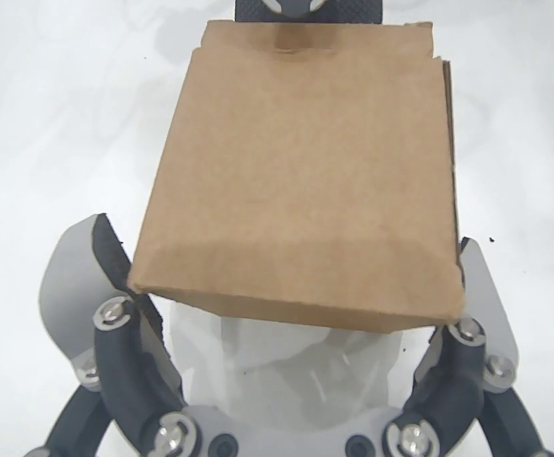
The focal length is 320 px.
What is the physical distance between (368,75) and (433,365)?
0.085 meters

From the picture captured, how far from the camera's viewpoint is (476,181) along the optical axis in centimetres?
16.2

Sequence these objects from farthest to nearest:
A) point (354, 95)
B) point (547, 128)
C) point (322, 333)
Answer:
point (547, 128)
point (322, 333)
point (354, 95)

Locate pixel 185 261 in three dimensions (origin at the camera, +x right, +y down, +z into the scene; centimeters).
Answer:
(-2.2, 0.8, 7.8)

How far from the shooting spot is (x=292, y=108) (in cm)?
9.5

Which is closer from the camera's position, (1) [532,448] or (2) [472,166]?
(1) [532,448]

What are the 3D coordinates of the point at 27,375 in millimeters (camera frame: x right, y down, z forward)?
(-122, 71, 157)

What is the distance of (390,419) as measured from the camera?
0.060 meters

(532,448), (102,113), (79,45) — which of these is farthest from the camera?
(79,45)

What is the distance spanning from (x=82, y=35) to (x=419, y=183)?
10.84 inches

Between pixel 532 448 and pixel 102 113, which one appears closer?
pixel 532 448

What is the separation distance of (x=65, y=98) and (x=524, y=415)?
28.5cm

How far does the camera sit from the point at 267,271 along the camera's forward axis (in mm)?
78

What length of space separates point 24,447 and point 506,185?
10.55 inches

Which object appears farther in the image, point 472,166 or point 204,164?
point 472,166

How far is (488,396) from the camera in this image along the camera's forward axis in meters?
0.074

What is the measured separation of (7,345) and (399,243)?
0.645 ft

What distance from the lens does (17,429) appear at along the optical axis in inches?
5.81

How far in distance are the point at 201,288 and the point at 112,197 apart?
137mm

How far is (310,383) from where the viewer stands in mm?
139

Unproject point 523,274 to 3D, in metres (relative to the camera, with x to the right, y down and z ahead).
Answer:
(0.117, 0.022, 0.142)

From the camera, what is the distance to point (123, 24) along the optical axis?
0.778 ft

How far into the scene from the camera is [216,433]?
61 mm
